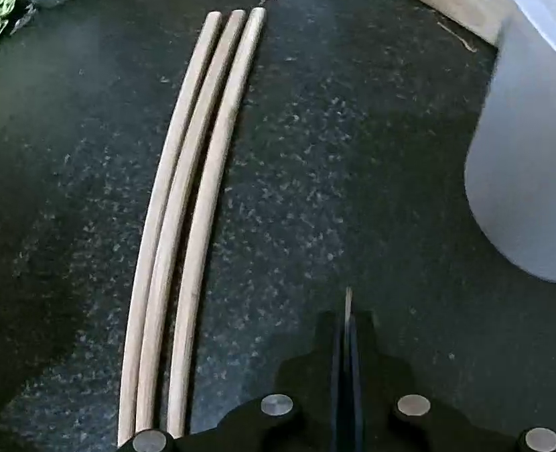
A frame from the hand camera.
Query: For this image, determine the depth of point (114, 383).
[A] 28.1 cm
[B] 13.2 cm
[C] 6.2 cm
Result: B
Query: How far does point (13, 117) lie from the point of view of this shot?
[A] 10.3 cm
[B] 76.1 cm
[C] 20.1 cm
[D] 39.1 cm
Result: C
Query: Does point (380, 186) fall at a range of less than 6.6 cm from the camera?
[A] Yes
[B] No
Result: B
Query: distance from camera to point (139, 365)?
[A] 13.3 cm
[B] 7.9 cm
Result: A
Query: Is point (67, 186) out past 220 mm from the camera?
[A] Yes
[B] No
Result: B
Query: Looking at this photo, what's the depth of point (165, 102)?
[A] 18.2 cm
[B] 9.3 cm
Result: A
